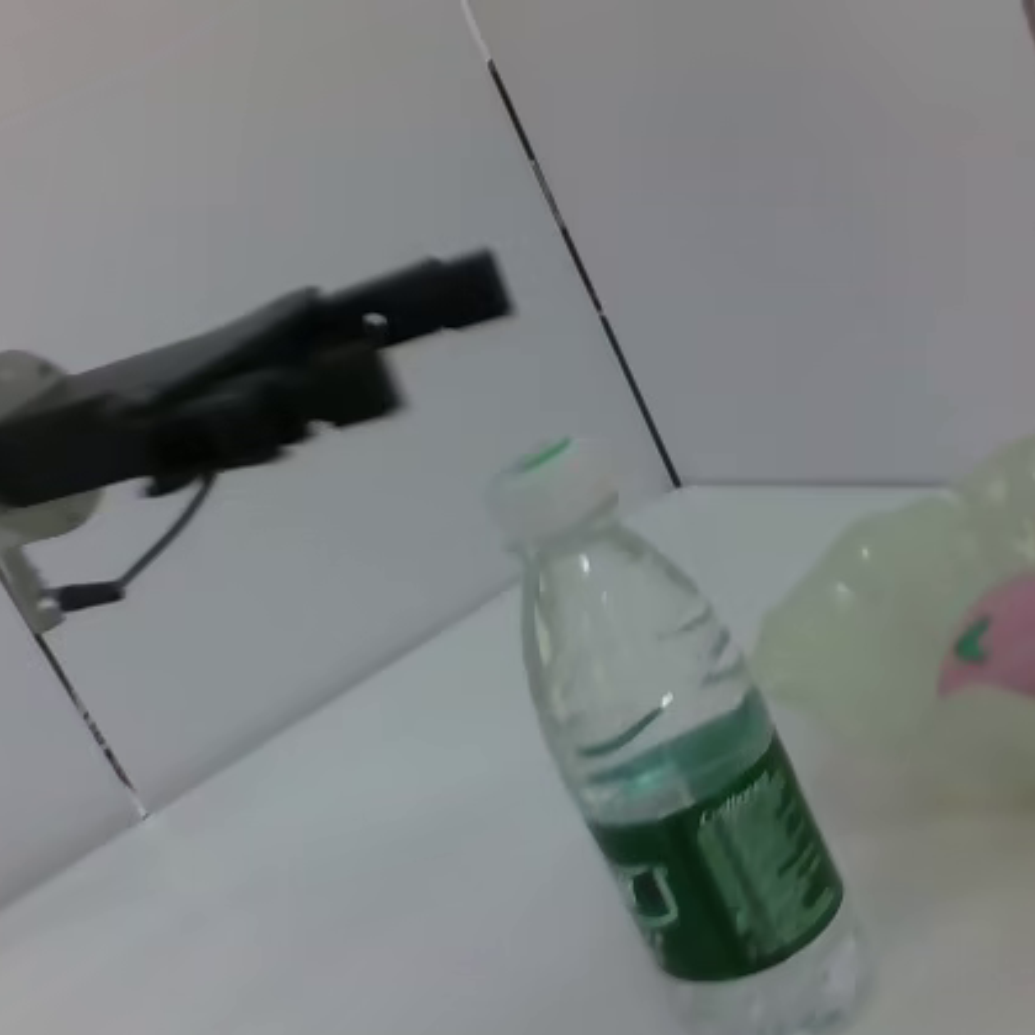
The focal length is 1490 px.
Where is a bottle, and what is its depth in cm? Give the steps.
Location: (661, 738)
Opposite edges: (573, 793), (762, 704)
Apparent size = √((762 − 573)² + (793 − 704)²) = 209 px
Actual size ≈ 5.8 cm
Depth = focal length × actual size / apparent size = 1490 × 5.8 / 209 = 41.3 cm
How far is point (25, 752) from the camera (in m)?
0.86
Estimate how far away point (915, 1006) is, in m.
0.42
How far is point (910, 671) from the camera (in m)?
0.56
